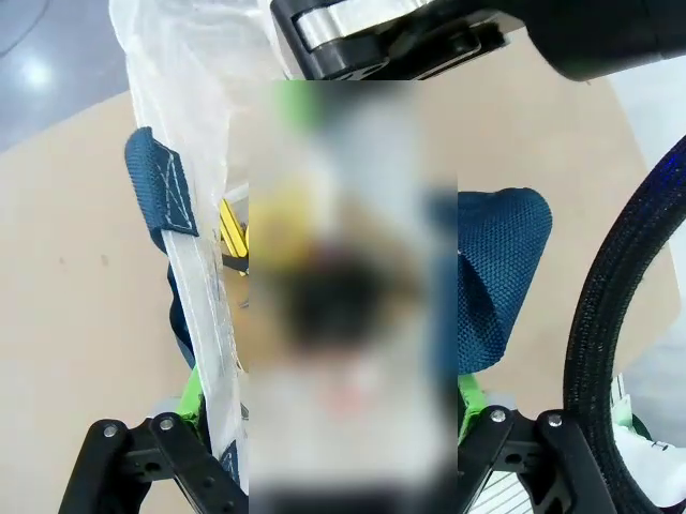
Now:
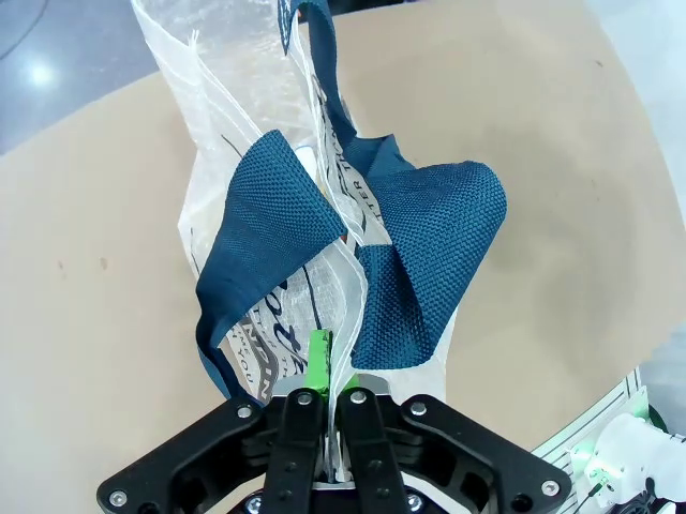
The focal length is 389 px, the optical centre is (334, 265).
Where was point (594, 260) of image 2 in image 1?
[577, 270]
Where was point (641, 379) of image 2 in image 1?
[624, 388]
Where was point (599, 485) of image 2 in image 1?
hidden
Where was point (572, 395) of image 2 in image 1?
[555, 400]
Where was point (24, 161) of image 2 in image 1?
[27, 157]
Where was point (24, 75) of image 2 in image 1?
[23, 74]
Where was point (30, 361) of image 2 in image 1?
[26, 354]
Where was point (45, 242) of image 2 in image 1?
[46, 238]
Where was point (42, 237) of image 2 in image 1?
[43, 232]
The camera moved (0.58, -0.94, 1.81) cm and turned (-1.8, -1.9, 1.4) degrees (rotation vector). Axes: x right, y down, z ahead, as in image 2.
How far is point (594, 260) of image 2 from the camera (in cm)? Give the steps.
Match in image 1: (577, 270)
Lens distortion: too large to triangulate
Estimated depth: about 46.6 cm
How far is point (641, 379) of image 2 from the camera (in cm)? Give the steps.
Match in image 1: (624, 388)
Lens distortion: too large to triangulate
Estimated depth: about 58.6 cm
